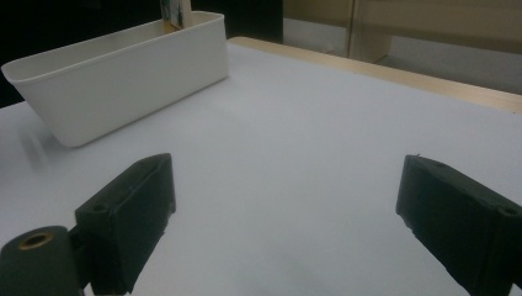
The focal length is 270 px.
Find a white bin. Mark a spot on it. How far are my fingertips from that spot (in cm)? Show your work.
Where the fingertips would meet: at (281, 163), depth ≈ 11.2 cm
White bin: at (95, 83), depth ≈ 30.9 cm
Ahead = object depth - fingertip depth = 30.9 - 11.2 = 19.7 cm
Right of the fingertips ≈ -20.1 cm
Down from the fingertips ≈ -8.2 cm
Distance = sqrt(ahead^2 + right^2 + down^2) = sqrt(19.7^2 + (-20.1)^2 + (-8.2)^2) = 29.3 cm
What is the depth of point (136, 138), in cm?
33.5
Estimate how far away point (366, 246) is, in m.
0.198
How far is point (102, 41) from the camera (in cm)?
38.2
